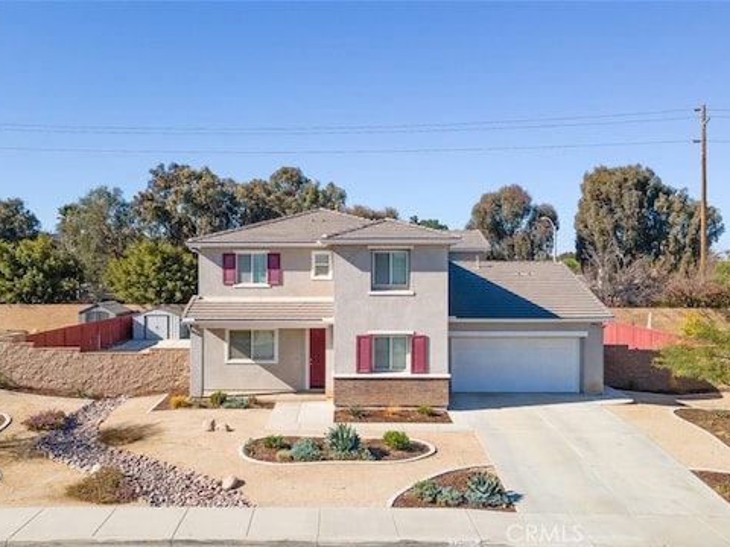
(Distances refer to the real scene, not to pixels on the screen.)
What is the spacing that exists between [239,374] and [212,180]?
34816 mm

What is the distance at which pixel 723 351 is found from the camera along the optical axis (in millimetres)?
15261

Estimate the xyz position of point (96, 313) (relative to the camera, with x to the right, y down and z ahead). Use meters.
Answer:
(-16.63, 2.50, 33.57)

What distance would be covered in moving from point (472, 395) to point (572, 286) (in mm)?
6093

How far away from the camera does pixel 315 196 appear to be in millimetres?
55697

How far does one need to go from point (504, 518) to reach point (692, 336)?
10.3 meters

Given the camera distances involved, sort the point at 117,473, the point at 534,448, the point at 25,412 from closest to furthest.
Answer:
the point at 117,473
the point at 534,448
the point at 25,412

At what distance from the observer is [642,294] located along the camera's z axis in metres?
35.0

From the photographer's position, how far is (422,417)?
16.6 meters

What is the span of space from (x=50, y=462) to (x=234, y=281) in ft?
29.8

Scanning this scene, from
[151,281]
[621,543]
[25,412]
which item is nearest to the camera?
[621,543]

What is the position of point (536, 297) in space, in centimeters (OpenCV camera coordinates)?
(632, 87, 2070)

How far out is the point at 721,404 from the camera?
63.0 ft

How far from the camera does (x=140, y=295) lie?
37461mm

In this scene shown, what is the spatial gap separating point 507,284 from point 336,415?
8.95 m

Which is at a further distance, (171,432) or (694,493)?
(171,432)

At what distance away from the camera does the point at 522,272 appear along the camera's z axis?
22.5 m

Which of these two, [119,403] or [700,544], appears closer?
[700,544]

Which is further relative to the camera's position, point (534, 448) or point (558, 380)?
point (558, 380)

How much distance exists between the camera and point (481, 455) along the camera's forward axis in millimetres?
13384

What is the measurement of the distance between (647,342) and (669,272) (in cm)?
2454

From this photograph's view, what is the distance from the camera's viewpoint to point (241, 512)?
9.82 m

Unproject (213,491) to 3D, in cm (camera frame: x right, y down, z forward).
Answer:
(-302, 434, 1087)
